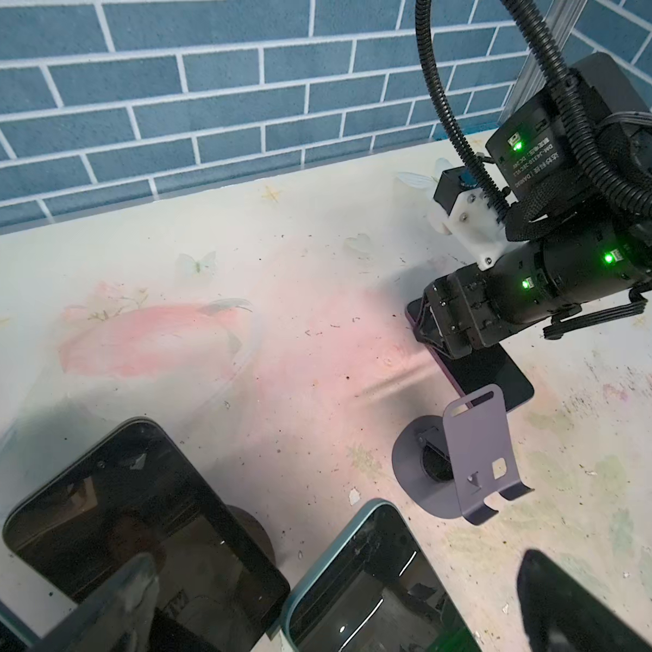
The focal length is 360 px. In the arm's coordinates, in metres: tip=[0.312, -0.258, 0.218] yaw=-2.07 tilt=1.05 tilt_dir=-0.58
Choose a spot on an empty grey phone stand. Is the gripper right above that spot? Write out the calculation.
Empty grey phone stand: at (476, 451)
Going straight down, the gripper lands at: (306, 587)
Gap right in the image ≈ 0.127 m
Gap up in the image ≈ 0.082 m
Image right, in the arm's axes = (cos(yaw), sin(yaw)) = (cos(-2.07), sin(-2.07)) = (-0.479, -0.878)
Image up, in the arm's axes = (-sin(yaw), cos(yaw)) = (0.878, -0.479)
Move = gap right · image right + gap up · image up = 0.127 · (-0.479, -0.878) + 0.082 · (0.878, -0.479) = (0.011, -0.151) m
Target = tip + move = (0.312, -0.258) + (0.011, -0.151) = (0.323, -0.409) m
Length of the move = √(0.011² + (-0.151)²) = 0.151 m
Lined up (within 0.02 m)? 0.151 ≥ 0.02, so no
